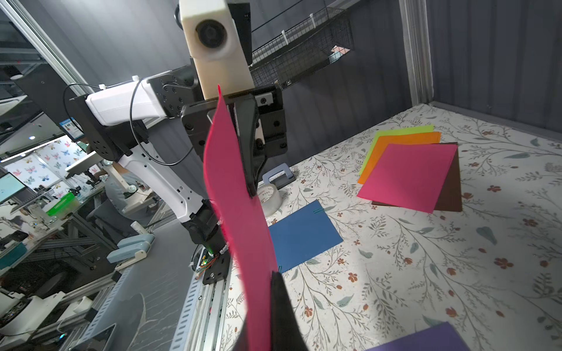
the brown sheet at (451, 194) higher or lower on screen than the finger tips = higher
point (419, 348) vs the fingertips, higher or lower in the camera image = lower
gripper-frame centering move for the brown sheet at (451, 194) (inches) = right: 13.4; down: 4.5
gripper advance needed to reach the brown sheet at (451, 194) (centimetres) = 25.7
